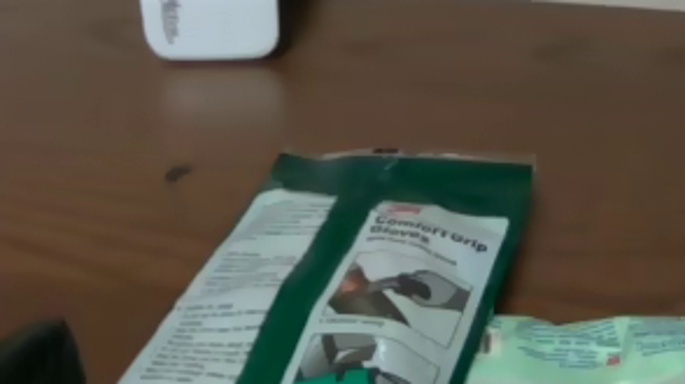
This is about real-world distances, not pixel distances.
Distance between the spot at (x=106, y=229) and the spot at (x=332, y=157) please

11.4 centimeters

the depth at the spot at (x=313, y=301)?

30.0 centimeters

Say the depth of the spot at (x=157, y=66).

52.0 centimeters

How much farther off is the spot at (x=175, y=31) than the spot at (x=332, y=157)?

11.0 centimeters

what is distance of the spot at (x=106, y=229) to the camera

39.0 centimeters

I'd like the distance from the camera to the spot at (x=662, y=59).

50.2 centimeters

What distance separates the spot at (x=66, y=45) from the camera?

55.0 centimeters

